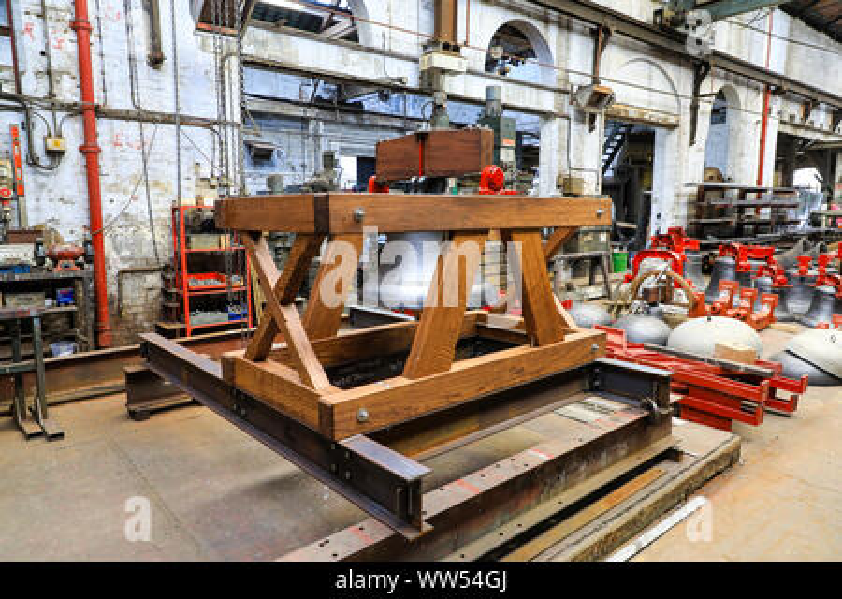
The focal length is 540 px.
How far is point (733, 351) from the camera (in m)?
3.641
